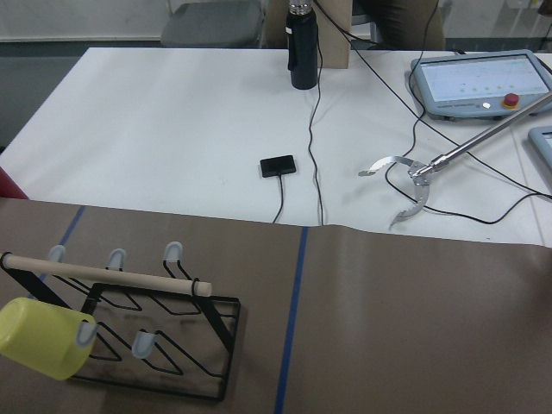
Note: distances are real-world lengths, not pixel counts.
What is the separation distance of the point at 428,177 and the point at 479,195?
107 millimetres

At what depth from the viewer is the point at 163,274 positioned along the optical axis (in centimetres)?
61.5

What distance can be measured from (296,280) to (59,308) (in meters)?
0.304

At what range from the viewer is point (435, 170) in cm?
78.8

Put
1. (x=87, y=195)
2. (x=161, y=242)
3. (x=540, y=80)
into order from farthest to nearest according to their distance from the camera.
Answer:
(x=540, y=80), (x=87, y=195), (x=161, y=242)

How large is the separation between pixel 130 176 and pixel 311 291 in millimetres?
540

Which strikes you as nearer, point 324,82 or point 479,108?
point 479,108

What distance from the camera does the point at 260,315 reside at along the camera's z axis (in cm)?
55.8

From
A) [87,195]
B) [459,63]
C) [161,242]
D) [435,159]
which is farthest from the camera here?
[459,63]

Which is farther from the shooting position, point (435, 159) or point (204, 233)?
point (435, 159)

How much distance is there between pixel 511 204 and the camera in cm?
75.8

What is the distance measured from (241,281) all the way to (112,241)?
0.775 feet

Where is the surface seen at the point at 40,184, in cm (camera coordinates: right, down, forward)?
(-53.9, -5.6, 91.7)

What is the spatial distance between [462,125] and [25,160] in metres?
1.038

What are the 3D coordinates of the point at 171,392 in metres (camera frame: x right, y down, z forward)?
(-0.131, 0.231, 0.501)

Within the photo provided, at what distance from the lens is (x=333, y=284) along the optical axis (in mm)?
576

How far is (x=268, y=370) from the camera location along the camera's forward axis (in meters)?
0.511

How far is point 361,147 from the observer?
0.895 metres

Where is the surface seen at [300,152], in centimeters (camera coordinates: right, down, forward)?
(5.5, -12.8, 90.5)

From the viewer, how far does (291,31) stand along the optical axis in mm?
937

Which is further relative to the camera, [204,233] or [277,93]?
[277,93]

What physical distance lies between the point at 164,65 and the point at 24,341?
960 millimetres

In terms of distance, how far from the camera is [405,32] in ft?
4.006
